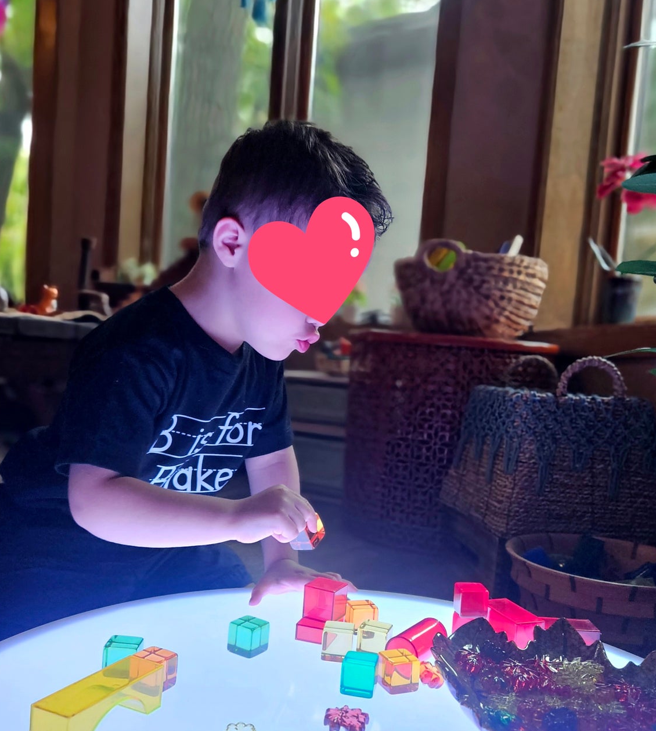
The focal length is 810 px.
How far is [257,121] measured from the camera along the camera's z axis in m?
3.29

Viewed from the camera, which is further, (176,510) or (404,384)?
(404,384)

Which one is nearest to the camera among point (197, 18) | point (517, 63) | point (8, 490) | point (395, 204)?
point (8, 490)

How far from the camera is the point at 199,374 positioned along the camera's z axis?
0.91 meters

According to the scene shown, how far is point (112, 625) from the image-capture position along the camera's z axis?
68 cm

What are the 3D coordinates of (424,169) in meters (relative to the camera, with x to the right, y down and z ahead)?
(0.31, -0.64, 2.64)

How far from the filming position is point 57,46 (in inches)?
146

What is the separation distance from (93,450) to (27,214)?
3.41 metres

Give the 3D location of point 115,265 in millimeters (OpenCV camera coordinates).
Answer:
(-967, -454, 3667)

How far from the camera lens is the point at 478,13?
228 cm

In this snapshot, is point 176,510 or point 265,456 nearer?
point 176,510

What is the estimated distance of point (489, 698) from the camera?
1.92 ft

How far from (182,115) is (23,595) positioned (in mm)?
3110

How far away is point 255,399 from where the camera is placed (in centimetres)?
103

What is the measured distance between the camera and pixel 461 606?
75cm

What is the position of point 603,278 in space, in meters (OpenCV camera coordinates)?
(0.70, -0.22, 2.08)

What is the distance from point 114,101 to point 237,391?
3.12 metres

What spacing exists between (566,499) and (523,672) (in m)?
0.90

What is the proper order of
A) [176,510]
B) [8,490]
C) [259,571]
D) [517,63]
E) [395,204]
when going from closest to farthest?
[176,510], [8,490], [259,571], [517,63], [395,204]

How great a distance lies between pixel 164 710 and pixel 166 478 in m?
0.41

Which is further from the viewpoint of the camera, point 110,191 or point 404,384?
point 110,191

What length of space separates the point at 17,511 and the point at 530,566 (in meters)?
0.71

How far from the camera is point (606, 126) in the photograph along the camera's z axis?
212cm
